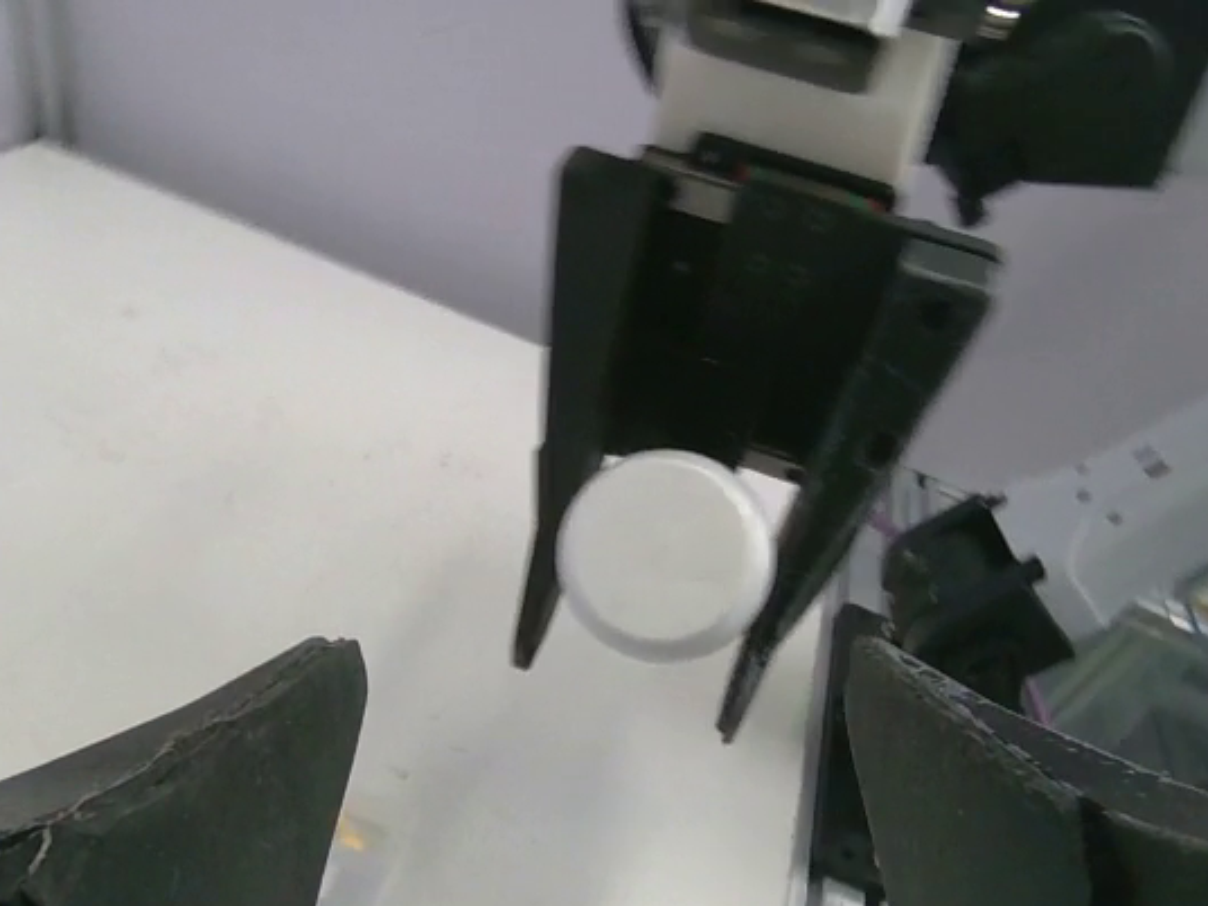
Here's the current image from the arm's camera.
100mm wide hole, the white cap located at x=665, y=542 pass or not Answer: Yep.
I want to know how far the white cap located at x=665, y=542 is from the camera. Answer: It's 18.4cm away.
